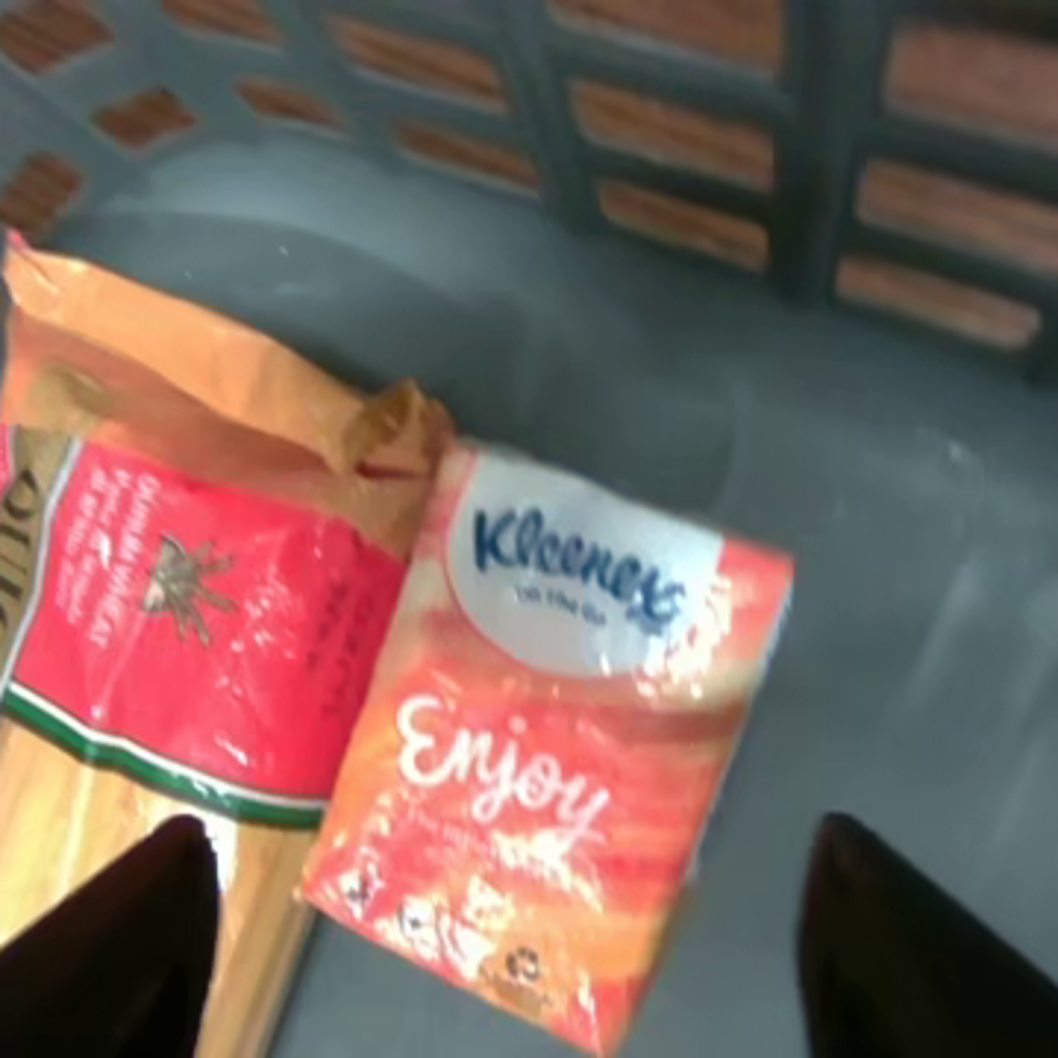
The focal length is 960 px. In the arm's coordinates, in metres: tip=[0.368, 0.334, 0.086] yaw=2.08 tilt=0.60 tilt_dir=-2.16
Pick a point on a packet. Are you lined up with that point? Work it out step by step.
Packet: at (592, 615)
Going straight down, the gripper lands at: (581, 785)
Gap right in the picture ≈ 0.001 m
Gap up in the picture ≈ 0.025 m
Picture right, in the arm's axes = (cos(yaw), sin(yaw)) = (cos(2.08), sin(2.08)) = (-0.487, 0.873)
Picture up, in the arm's axes = (-sin(yaw), cos(yaw)) = (-0.873, -0.487)
Move = gap right × picture right + gap up × picture up = 0.001 × (-0.487, 0.873) + 0.025 × (-0.873, -0.487) = (-0.022, -0.011) m
Target = tip + move = (0.368, 0.334) + (-0.022, -0.011) = (0.346, 0.323) m
Length of the move = √((-0.022)² + (-0.011)²) = 0.025 m
Lined up (within 0.02 m)? 0.025 ≥ 0.02, so no
